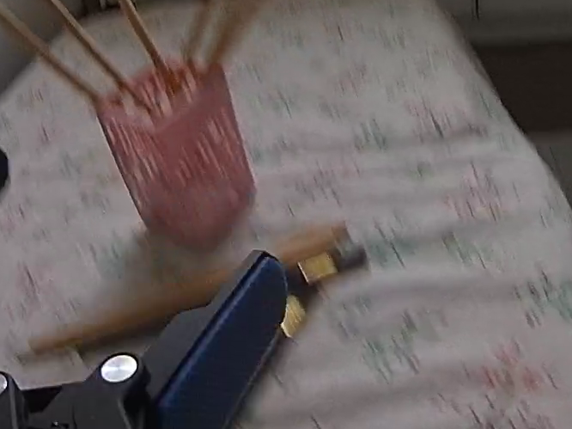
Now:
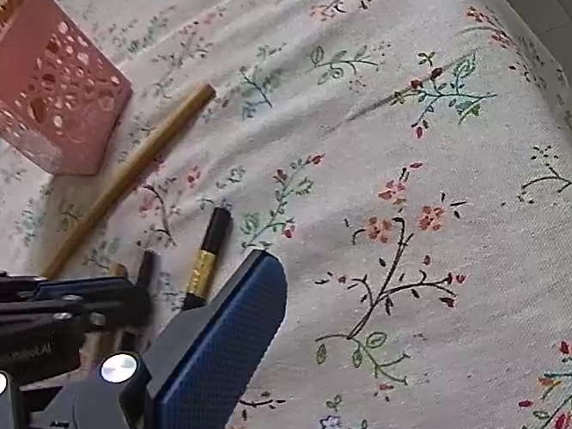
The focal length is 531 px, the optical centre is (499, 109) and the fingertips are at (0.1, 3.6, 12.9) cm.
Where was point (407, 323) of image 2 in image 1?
out of view
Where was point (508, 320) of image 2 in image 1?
out of view
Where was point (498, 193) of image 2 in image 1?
out of view
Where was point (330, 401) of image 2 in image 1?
out of view
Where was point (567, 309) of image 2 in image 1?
out of view
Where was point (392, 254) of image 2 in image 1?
[498, 397]
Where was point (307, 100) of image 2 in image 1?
[437, 271]
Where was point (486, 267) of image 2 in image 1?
[567, 420]
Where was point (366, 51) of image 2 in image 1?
[492, 251]
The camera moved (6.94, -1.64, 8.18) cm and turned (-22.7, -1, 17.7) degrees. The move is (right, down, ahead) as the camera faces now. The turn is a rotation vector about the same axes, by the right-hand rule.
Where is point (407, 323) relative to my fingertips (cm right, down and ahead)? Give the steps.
Same point in image 1: out of view, so can't triangulate
Estimated depth ≈ 16.5 cm
Right of the camera ≈ -3.1 cm
Down from the camera ≈ 7.2 cm
From the fingertips = (right, down, depth) - fingertips = (-3.1, 7.2, 16.5) - (0.1, 3.6, 12.9) = (-3.2, 3.6, 3.6) cm
Between the fingers? no
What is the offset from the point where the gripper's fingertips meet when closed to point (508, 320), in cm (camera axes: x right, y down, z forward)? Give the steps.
Same point in image 1: out of view, so can't triangulate
Estimated depth ≈ 15.8 cm
Right of the camera ≈ 0.3 cm
Down from the camera ≈ 6.6 cm
From the fingertips = (right, down, depth) - fingertips = (0.3, 6.6, 15.8) - (0.1, 3.6, 12.9) = (0.2, 3.0, 2.9) cm
Between the fingers? no
